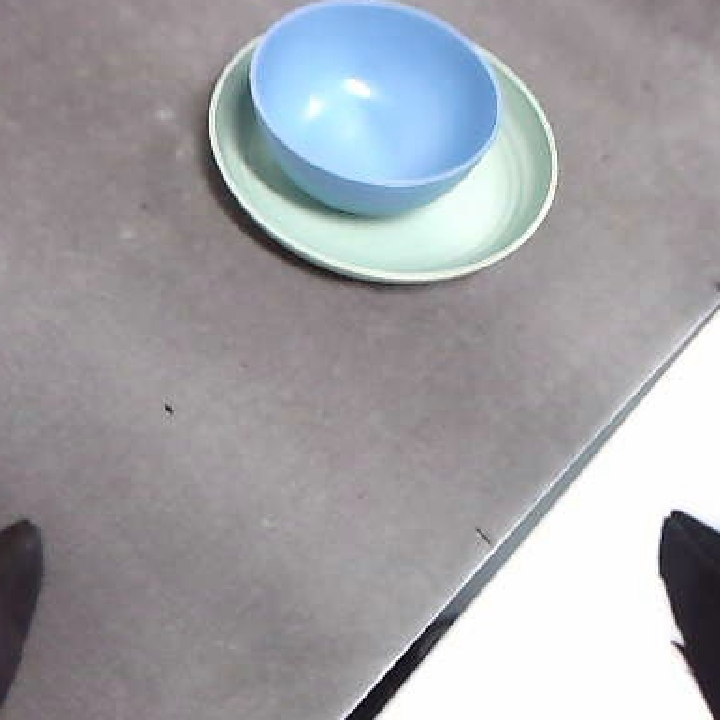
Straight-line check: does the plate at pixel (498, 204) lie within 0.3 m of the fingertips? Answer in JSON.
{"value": false}
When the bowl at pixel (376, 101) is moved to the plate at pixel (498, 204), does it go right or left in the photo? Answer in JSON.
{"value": "right"}
